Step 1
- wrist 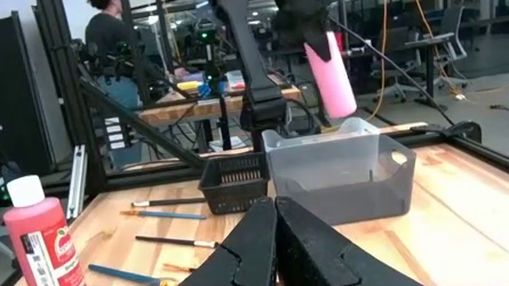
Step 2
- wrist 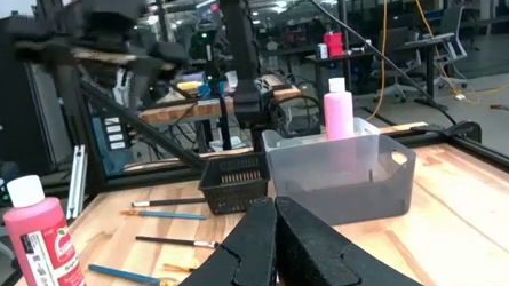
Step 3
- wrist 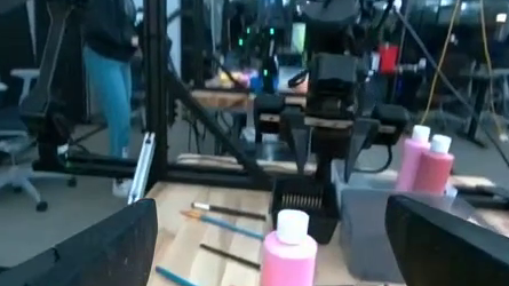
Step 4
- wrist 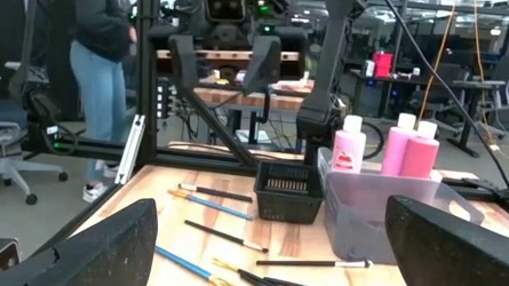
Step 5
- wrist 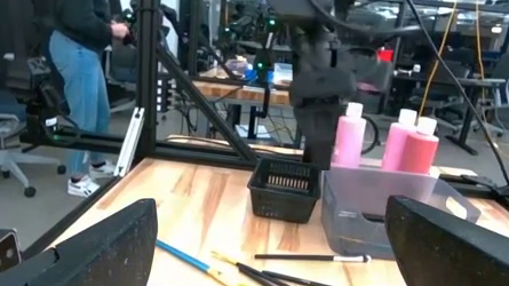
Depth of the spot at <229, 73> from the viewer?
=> 2037 mm
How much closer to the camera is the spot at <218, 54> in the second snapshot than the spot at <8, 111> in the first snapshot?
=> 1634 mm
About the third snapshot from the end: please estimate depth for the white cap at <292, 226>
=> 325 mm
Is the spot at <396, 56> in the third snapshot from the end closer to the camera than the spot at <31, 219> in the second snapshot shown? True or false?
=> false
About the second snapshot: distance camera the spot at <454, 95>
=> 4540 mm
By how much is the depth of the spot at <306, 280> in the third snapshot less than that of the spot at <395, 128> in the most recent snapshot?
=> 331 mm
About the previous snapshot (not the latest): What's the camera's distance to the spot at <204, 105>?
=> 753 mm
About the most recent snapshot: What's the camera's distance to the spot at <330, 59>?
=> 431 mm
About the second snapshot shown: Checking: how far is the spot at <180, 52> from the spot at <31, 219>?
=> 248 mm
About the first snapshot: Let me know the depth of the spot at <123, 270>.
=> 470 mm
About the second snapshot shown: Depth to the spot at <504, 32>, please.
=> 4767 mm
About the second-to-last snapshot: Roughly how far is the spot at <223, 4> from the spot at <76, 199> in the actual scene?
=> 2345 mm
